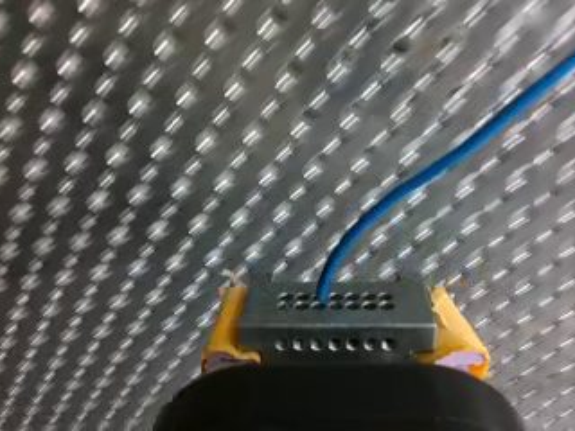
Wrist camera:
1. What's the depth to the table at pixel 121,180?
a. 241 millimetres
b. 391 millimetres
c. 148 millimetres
a
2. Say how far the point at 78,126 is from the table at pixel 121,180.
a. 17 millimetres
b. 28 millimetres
b
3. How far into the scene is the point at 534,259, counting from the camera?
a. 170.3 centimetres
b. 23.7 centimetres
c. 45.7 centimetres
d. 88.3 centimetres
b
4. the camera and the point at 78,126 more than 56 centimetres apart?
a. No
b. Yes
a
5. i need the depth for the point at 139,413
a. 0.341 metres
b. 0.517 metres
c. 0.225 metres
a
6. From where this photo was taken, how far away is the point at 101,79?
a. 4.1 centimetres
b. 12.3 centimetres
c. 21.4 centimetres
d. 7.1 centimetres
c
